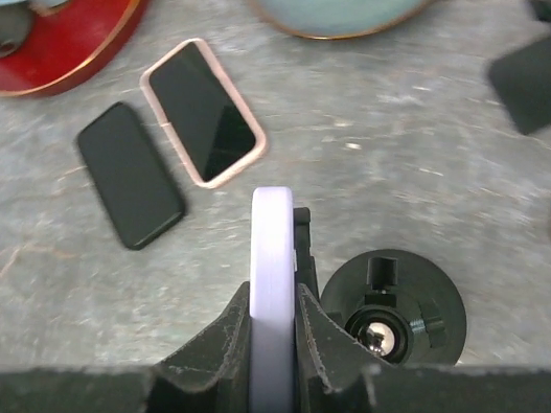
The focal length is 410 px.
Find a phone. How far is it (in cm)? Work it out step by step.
Position in the image: (217, 139)
Edge pixels: (167, 135), (236, 91)
Apparent size = √((236 - 167)² + (135 - 91)²) = 82 px
Actual size ≈ 8.0 cm
Distance = focal length × actual size / apparent size = 410 × 8.0 / 82 = 40.0 cm
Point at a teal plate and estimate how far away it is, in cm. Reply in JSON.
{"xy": [308, 9], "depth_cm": 38.1}
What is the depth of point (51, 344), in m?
0.41
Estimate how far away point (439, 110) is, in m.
0.34
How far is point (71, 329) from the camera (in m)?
0.40
